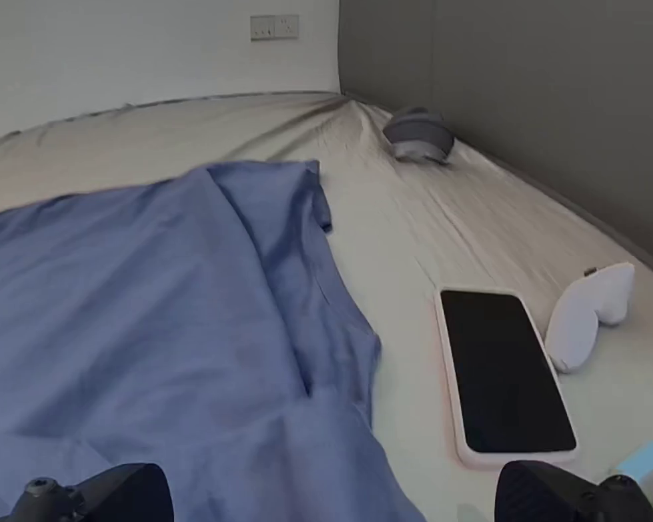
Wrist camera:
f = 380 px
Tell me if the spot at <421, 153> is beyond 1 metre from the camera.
no
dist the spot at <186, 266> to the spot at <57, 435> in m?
0.170 metres
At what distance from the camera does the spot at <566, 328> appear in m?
0.237 metres
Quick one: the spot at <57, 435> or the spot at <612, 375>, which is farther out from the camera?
the spot at <612, 375>
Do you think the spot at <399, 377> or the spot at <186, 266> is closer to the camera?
the spot at <399, 377>
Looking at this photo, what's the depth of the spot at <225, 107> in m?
1.059 metres
